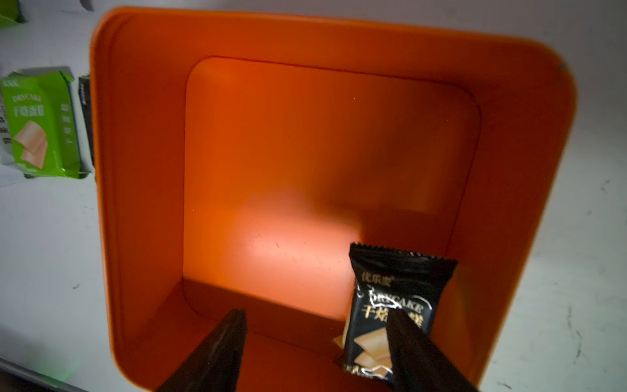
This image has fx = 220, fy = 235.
Prompt: which one's closer to the fingertips, the black packet @ (x=401, y=279) or the green packet @ (x=57, y=142)?
Response: black packet

Prompt: Horizontal position check: is the shallow orange storage box @ (x=290, y=136) right or left of the black packet @ (x=401, y=279) in the image?
Response: left

Prompt: In this image, which way should the gripper move vertically to get closer to the shallow orange storage box @ (x=290, y=136)? Answer up or down.
Response: up

